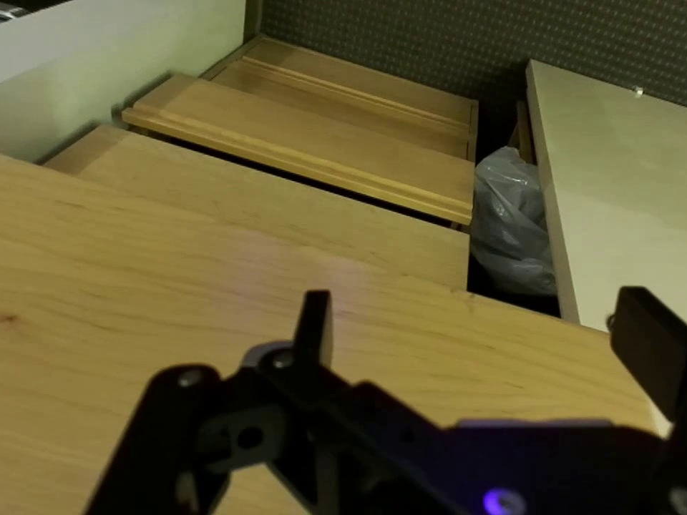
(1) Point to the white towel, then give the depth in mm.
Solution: I don't see the white towel anywhere in the frame.
